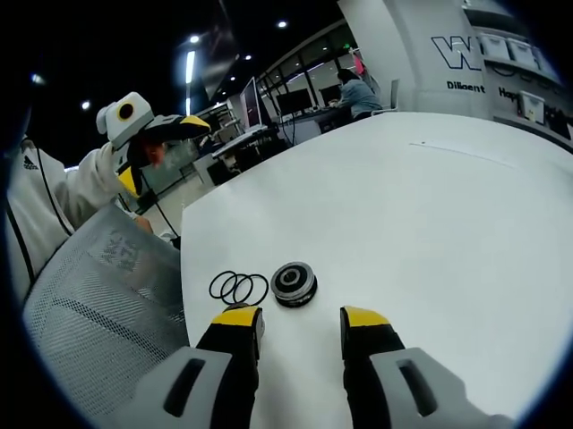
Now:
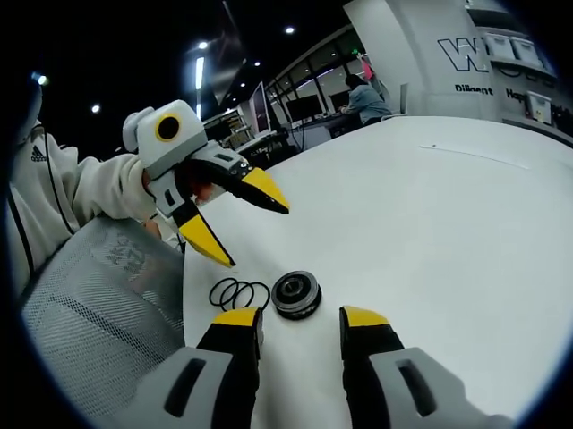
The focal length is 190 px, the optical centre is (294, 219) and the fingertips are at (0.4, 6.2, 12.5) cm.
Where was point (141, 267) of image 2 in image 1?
[135, 265]
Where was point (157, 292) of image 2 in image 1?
[153, 289]
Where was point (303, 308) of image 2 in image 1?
[300, 297]
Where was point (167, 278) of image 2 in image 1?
[163, 273]
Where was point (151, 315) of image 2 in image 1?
[151, 312]
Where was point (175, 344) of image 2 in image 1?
[176, 338]
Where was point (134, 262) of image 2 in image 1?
[127, 260]
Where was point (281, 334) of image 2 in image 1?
[280, 322]
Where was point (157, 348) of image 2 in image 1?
[159, 343]
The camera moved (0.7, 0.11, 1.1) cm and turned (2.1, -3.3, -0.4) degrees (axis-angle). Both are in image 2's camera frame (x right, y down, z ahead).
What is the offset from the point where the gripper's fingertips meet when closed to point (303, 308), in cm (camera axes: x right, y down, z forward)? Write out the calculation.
Match in image 1: (300, 297)
Lens distortion: small
Corrected for the turn = (300, 297) rotated by (-2.1, 3.3, 0.4) degrees = (311, 306)
Parallax in x = 311 - 303 = 8 px, too small to triangulate
Depth by eye ≈ 13.7 cm
Right of the camera ≈ 0.7 cm
Down from the camera ≈ 7.0 cm
From the fingertips = (right, down, depth) - fingertips = (0.7, 7.0, 13.7) - (0.4, 6.2, 12.5) = (0.3, 0.8, 1.2) cm
Would closing now pinch that exact spot? maybe
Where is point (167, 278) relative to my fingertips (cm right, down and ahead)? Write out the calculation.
Match in image 1: (163, 273)
Lens distortion: too large to triangulate
Depth by eye ≈ 25.8 cm
Right of the camera ≈ -21.6 cm
Down from the camera ≈ 10.1 cm
From the fingertips = (right, down, depth) - fingertips = (-21.6, 10.1, 25.8) - (0.4, 6.2, 12.5) = (-22.0, 3.9, 13.3) cm
Would closing now pinch that exact spot? no
